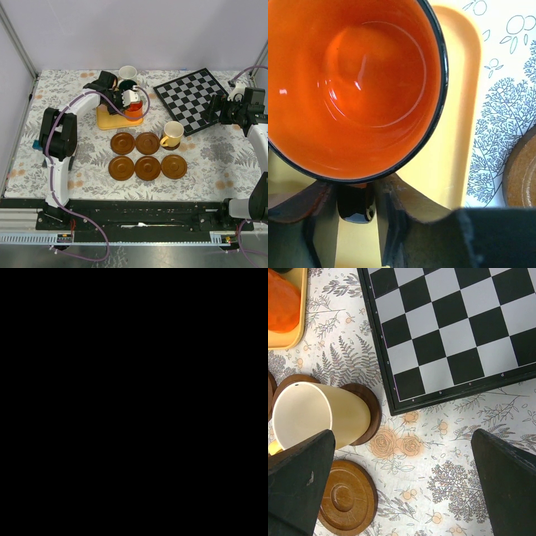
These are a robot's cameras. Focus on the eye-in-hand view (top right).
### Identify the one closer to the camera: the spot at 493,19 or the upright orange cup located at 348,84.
The upright orange cup located at 348,84.

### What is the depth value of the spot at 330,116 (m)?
Around 0.134 meters.

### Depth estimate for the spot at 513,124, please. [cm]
Around 17.7 centimeters.

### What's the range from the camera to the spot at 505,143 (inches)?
Around 7.1 inches.

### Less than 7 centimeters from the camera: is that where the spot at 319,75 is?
No.

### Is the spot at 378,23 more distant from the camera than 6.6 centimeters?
Yes.

